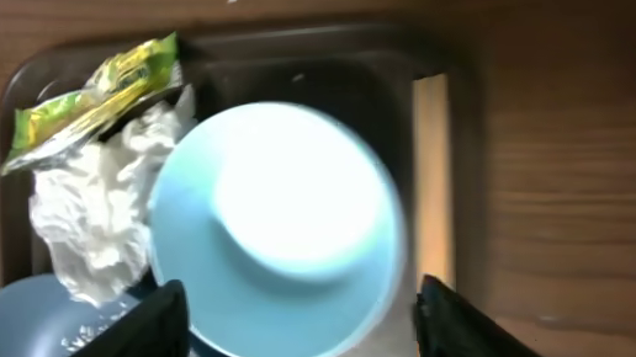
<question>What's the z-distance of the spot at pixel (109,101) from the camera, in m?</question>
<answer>The depth is 0.214 m.</answer>
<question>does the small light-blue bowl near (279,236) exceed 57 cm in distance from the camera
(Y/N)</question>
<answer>N.</answer>
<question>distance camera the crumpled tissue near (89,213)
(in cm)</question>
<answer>I'd say 20.2 cm.</answer>
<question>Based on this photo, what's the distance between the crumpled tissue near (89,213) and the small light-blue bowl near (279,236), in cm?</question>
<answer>Approximately 10.2 cm.</answer>
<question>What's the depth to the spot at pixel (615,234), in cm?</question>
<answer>That's 19.9 cm.</answer>
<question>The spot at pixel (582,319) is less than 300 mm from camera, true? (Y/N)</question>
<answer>Y.</answer>
